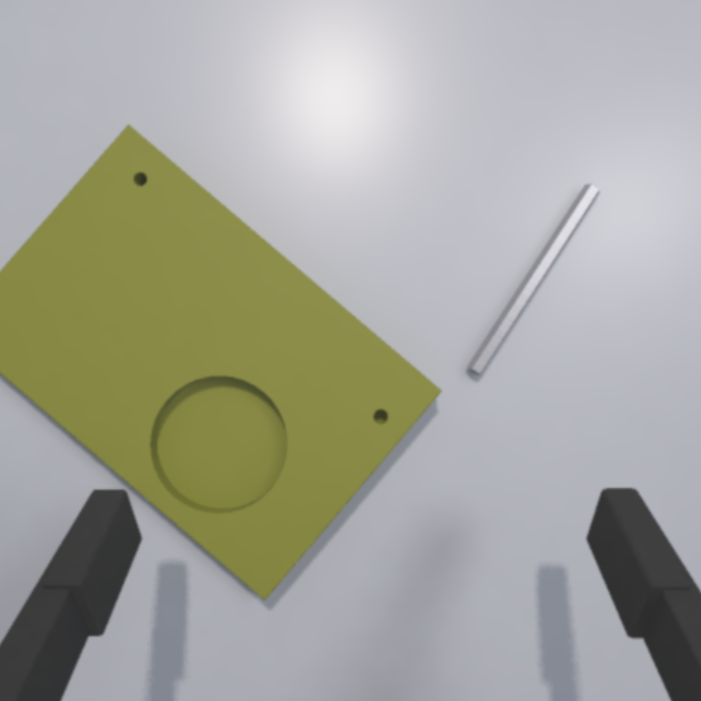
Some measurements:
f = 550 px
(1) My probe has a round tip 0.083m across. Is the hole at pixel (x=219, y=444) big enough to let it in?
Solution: no
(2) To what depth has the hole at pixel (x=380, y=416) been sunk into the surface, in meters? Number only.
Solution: 0.006
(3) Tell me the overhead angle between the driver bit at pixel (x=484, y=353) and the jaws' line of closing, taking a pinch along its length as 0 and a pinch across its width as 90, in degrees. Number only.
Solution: 56
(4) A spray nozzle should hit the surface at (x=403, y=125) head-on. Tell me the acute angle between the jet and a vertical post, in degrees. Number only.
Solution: 0
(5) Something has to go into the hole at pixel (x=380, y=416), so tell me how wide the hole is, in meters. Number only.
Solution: 0.005
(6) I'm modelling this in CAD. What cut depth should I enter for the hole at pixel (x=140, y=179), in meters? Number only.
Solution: 0.007
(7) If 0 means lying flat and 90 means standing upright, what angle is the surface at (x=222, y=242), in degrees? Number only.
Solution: 0
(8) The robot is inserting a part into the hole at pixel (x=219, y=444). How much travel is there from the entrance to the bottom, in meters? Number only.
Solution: 0.006
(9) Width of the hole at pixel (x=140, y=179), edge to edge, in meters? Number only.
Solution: 0.004
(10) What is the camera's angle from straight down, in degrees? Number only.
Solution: 2
